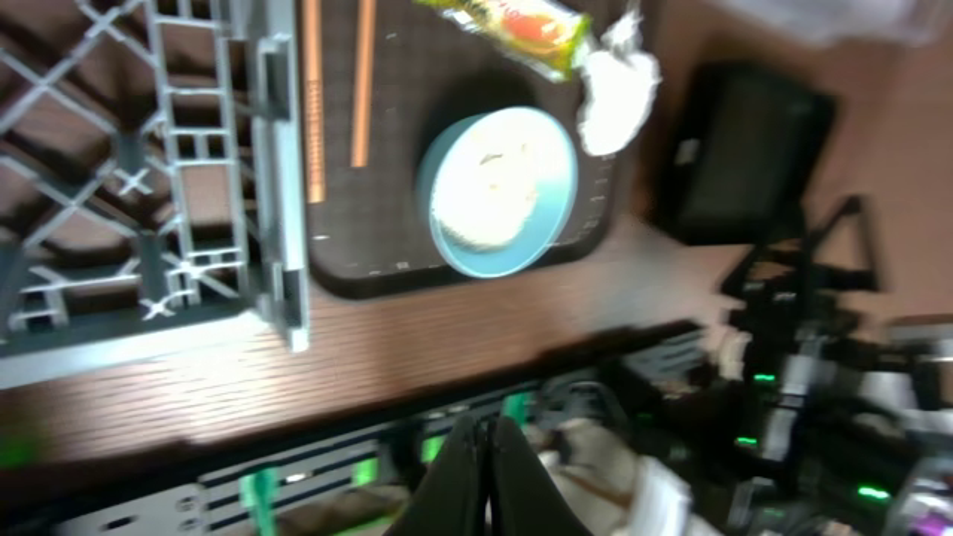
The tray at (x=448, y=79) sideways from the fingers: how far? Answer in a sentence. That's 2.1 centimetres left.
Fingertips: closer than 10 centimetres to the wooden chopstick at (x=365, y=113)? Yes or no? no
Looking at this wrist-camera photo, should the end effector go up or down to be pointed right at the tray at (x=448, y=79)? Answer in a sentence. Head up to aim at the tray at (x=448, y=79).
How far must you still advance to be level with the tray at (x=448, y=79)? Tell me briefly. Still 27.8 centimetres.
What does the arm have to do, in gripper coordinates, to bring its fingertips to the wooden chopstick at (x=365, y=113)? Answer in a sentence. It's 7.1 centimetres left, 2.6 centimetres up and 24.2 centimetres forward in the gripper's frame.
